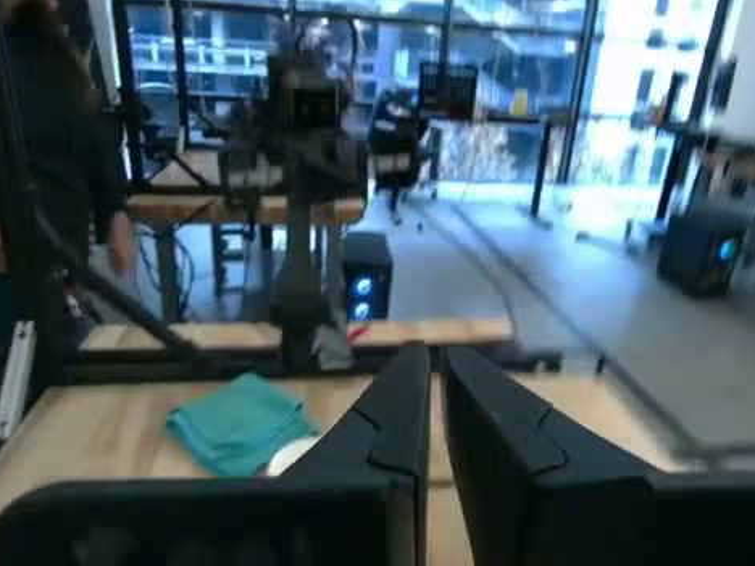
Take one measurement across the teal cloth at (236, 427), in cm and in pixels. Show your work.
Real size ~ 14.6 cm
Endpoints: (194, 453), (291, 395)
Size in the image = sqrt((291 - 194)**2 + (453 - 395)**2) = 113 px
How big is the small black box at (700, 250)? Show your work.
Real size ~ 58.9 cm
Endpoints: (689, 293), (712, 209)
Size in the image = sqrt((712 - 689)**2 + (293 - 209)**2) = 87 px
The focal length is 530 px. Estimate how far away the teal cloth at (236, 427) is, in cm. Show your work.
Depth = focal length * real size / size in the image = 530 * 14.6 / 113 = 68.5 cm
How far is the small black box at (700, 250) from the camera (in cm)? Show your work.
Depth = focal length * real size / size in the image = 530 * 58.9 / 87 = 358.8 cm
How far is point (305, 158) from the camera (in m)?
0.489
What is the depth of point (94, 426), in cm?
68.7
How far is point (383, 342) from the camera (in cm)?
90.8
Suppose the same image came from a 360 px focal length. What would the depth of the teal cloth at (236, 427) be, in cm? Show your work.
Depth = focal length * real size / size in the image = 360 * 14.6 / 113 = 46.5 cm
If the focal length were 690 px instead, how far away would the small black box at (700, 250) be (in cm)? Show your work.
Depth = focal length * real size / size in the image = 690 * 58.9 / 87 = 467.1 cm
